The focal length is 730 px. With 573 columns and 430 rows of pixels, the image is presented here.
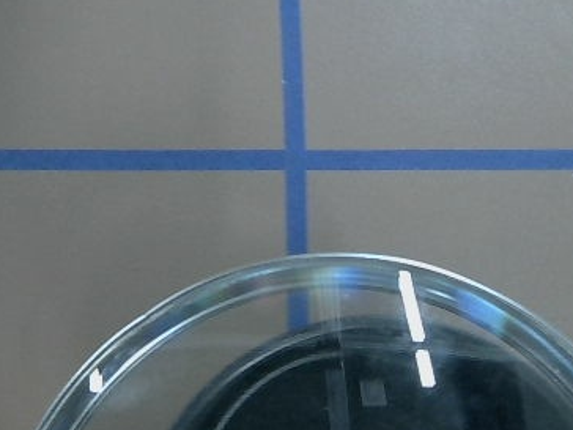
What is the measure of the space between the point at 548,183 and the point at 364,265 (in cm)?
15.7

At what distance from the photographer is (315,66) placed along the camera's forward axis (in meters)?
0.354

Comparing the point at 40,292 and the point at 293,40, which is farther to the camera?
the point at 293,40

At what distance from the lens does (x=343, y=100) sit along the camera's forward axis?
35.1cm

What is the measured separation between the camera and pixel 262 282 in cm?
22.9

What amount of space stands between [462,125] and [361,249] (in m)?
0.077

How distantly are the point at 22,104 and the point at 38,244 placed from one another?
0.221ft

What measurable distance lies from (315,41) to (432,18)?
0.191ft

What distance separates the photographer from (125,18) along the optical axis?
14.01 inches

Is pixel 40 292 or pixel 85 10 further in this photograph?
pixel 85 10

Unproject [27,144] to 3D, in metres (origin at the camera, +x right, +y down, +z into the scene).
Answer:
(-0.121, -0.033, 0.345)

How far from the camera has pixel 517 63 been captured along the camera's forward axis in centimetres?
35.5

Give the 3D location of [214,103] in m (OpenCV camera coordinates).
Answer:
(-0.034, -0.053, 0.350)

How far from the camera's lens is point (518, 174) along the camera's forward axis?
1.137 feet

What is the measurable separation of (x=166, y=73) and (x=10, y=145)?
80 millimetres

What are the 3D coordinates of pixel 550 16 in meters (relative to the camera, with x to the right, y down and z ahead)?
(0.129, -0.097, 0.359)

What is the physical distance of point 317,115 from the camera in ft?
1.147

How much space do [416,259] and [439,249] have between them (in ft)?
0.039

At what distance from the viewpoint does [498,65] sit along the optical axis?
355 mm

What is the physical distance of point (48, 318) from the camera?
0.332m
